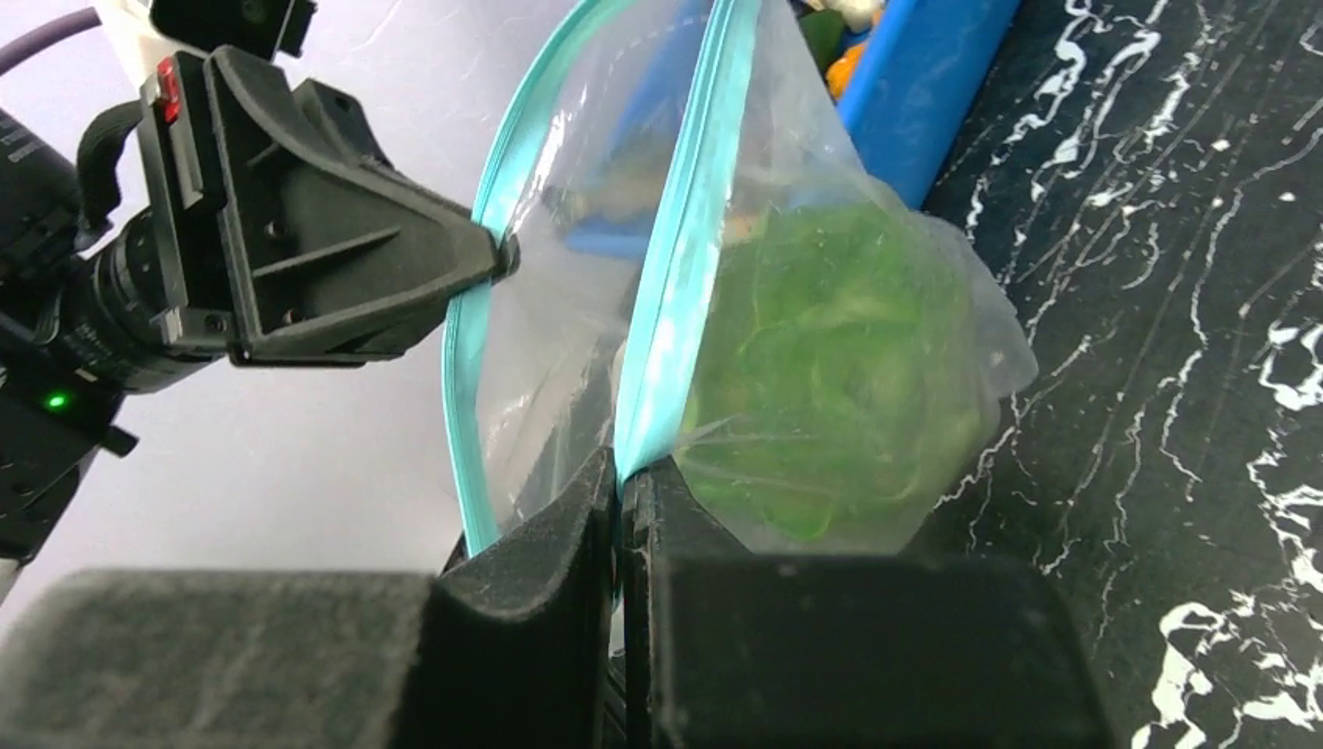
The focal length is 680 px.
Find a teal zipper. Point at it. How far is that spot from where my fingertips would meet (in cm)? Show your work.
Where the fingertips would meet: at (624, 459), depth ≈ 14.9 cm
Teal zipper: at (677, 280), depth ≈ 12.8 cm
Forward = object depth − fingertip depth = 12.8 − 14.9 = -2.1 cm
Right of the fingertips ≈ 1.1 cm
Down from the fingertips ≈ -3.6 cm
Straight-line distance = √(forward² + right² + down²) = √((-2.1)² + 1.1² + (-3.6)²) = 4.3 cm
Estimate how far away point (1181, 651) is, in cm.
27.7
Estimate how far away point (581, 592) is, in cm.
8.1
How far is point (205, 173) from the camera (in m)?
0.204
